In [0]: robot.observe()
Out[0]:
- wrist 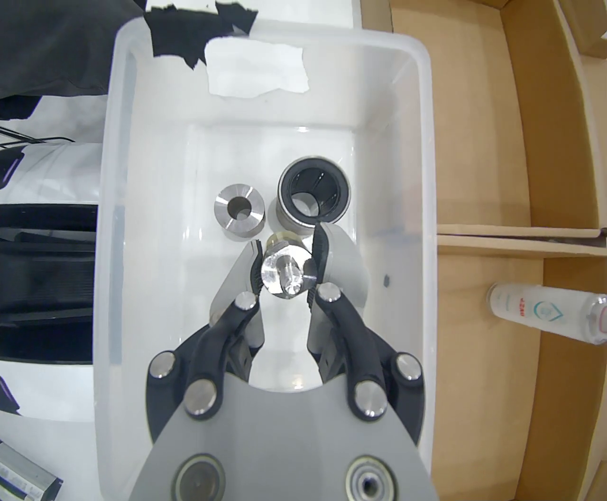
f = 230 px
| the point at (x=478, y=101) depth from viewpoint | 249 millimeters |
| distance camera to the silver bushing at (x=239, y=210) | 183 millimeters |
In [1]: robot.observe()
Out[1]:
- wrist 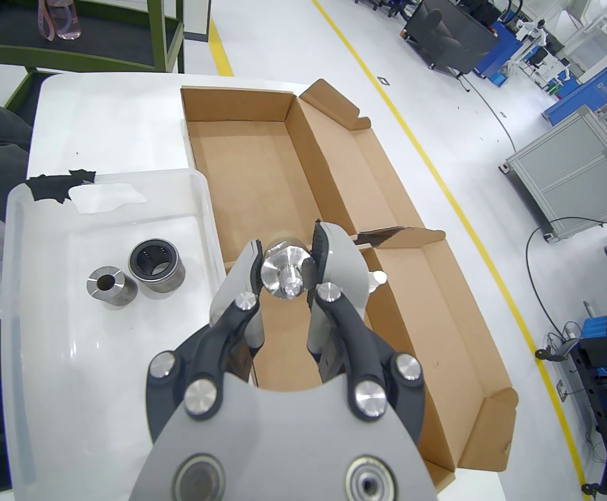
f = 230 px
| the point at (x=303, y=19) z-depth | 2153 millimeters |
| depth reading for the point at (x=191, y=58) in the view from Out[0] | 148 millimeters |
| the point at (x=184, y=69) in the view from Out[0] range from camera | 160 millimeters |
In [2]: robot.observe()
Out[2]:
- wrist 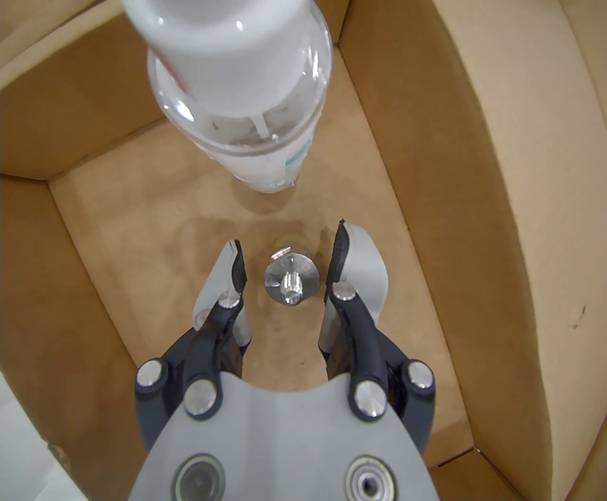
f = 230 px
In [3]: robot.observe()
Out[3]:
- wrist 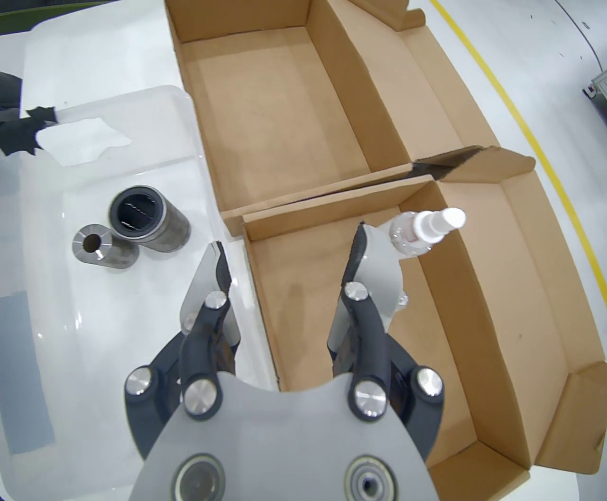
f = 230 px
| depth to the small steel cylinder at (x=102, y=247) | 206 millimeters |
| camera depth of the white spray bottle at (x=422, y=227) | 171 millimeters |
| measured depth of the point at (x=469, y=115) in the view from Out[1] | 2615 millimeters |
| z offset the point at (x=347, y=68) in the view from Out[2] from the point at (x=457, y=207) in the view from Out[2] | 32 millimeters |
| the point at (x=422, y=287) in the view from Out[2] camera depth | 150 millimeters |
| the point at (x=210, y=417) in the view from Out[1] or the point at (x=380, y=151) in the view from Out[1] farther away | The point at (x=380, y=151) in the view from Out[1] |
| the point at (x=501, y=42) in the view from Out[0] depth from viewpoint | 258 millimeters |
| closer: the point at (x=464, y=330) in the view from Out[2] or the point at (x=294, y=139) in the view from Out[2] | The point at (x=294, y=139) in the view from Out[2] |
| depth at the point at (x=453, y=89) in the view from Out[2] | 79 millimeters |
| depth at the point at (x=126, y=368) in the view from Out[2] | 142 millimeters |
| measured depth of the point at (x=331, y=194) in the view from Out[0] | 172 millimeters |
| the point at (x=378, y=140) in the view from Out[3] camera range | 282 millimeters |
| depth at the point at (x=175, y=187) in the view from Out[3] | 277 millimeters |
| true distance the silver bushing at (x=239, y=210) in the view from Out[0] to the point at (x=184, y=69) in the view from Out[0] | 109 millimeters |
